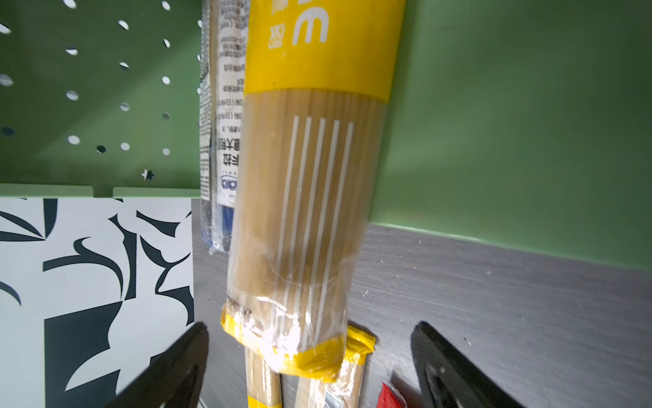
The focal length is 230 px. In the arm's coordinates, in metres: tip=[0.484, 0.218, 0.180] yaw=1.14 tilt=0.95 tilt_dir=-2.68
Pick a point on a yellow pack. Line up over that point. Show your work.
Yellow pack: pixel (310, 176)
Going straight down, the gripper lands at: (310, 336)
Gap right in the picture ~ 0.007 m
Gap up in the picture ~ 0.061 m
Picture right, in the arm's axes = (cos(yaw), sin(yaw)) = (cos(1.14), sin(1.14)) = (0.418, 0.909)
Picture up, in the arm's axes = (-sin(yaw), cos(yaw)) = (-0.909, 0.418)
Move = gap right * picture right + gap up * picture up = 0.007 * (0.418, 0.909) + 0.061 * (-0.909, 0.418) = (-0.053, 0.032) m
New position = tip + move = (0.484, 0.218) + (-0.053, 0.032) = (0.431, 0.250) m
Distance to move = sqrt((-0.053)**2 + 0.032**2) = 0.062 m
Lined up already (within 0.02 m)? 0.062 >= 0.02, so no
